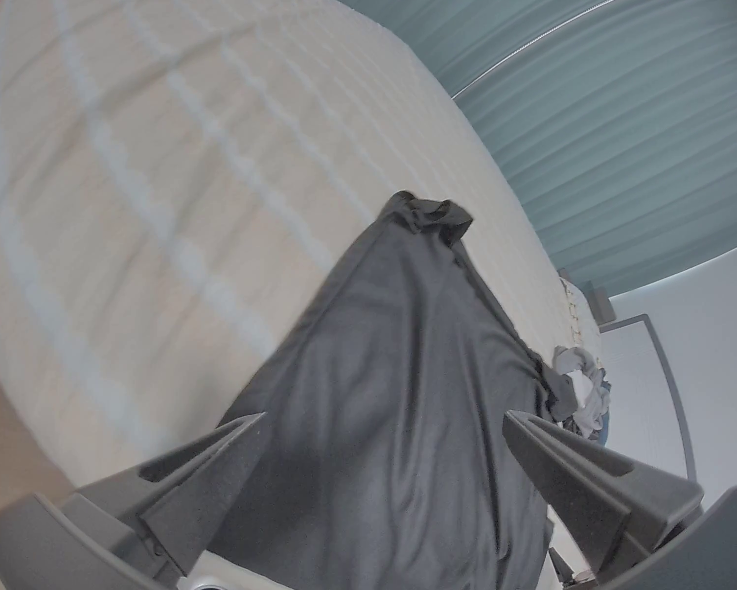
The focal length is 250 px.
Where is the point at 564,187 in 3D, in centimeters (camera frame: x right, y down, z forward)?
(113.6, -63.3, 116.0)

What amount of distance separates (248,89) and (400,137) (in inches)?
8.99

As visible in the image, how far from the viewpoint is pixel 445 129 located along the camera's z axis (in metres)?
0.56

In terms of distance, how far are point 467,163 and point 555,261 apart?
1.35 meters

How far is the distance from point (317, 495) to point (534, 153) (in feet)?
5.53

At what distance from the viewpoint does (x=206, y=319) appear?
0.384 ft

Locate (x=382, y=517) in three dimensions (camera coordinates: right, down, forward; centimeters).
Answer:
(0.7, 14.8, 13.5)

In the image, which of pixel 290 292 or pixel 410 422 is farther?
pixel 410 422

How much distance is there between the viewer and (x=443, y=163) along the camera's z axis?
0.42 m

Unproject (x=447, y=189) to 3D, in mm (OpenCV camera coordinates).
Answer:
(127, -173, 382)

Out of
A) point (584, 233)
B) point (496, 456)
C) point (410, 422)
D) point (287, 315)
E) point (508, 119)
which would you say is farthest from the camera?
point (584, 233)

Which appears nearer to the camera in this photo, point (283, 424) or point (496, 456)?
point (283, 424)

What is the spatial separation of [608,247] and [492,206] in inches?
54.20

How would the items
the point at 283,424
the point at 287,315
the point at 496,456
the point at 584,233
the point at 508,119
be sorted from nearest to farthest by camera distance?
1. the point at 283,424
2. the point at 287,315
3. the point at 496,456
4. the point at 508,119
5. the point at 584,233

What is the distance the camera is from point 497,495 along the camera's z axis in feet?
0.69

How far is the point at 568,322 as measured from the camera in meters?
0.94

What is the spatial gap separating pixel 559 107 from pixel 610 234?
0.83 meters

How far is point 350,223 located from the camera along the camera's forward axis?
20.8 centimetres

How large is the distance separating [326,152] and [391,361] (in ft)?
0.64

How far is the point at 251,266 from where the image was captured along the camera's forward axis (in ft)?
0.47

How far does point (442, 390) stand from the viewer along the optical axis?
214mm

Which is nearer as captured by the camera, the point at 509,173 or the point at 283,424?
the point at 283,424

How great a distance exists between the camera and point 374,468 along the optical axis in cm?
14.6
